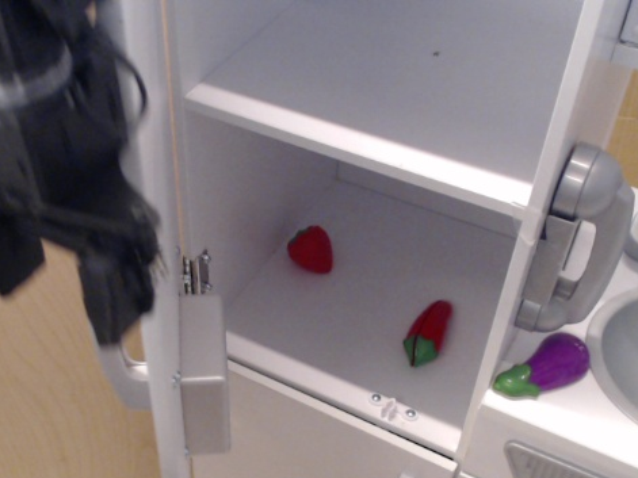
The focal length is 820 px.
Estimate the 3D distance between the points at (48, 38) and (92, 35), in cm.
2.1
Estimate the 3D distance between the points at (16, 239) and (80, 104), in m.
0.08
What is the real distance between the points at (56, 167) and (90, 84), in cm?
2.9
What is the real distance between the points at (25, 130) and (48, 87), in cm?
1.7
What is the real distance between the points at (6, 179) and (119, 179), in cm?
3.8
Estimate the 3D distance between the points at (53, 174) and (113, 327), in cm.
6.1
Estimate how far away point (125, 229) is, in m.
0.27
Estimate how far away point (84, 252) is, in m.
0.29
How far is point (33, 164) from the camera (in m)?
0.26
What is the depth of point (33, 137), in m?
0.25
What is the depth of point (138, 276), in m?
0.28
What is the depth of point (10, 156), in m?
0.26
